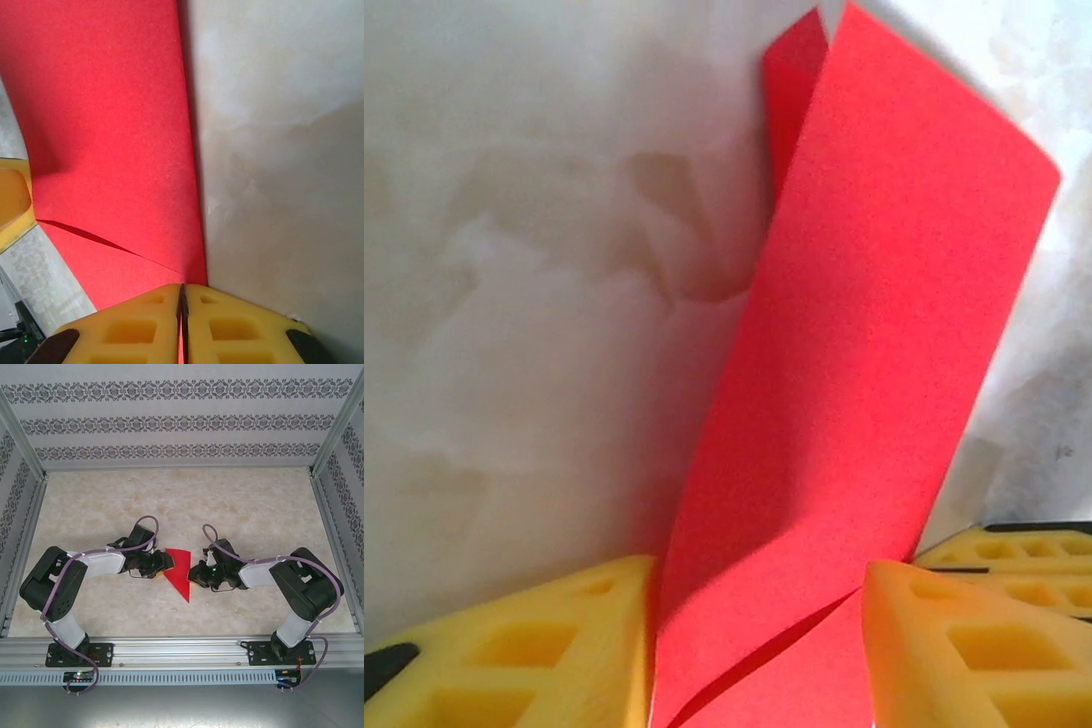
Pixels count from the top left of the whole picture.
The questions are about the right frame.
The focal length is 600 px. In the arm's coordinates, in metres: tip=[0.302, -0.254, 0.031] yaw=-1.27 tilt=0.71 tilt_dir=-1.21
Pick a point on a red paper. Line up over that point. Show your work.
Red paper: at (877, 333)
Spot straight below the gripper: (738, 564)
Error right in the image ≈ 0.031 m
Error up in the image ≈ 0.032 m
Image right, in the arm's axes = (cos(yaw), sin(yaw)) = (cos(-1.27), sin(-1.27)) = (0.296, -0.955)
Image up, in the arm's axes = (-sin(yaw), cos(yaw)) = (0.955, 0.296)
Move = error right × image right + error up × image up = 0.031 × (0.296, -0.955) + 0.032 × (0.955, 0.296) = (0.040, -0.020) m
Target = tip + move = (0.302, -0.254) + (0.040, -0.020) = (0.342, -0.274) m
Length of the move = √(0.040² + (-0.020)²) = 0.045 m
Lined up before the move (within 0.02 m)? 0.045 ≥ 0.02, so no
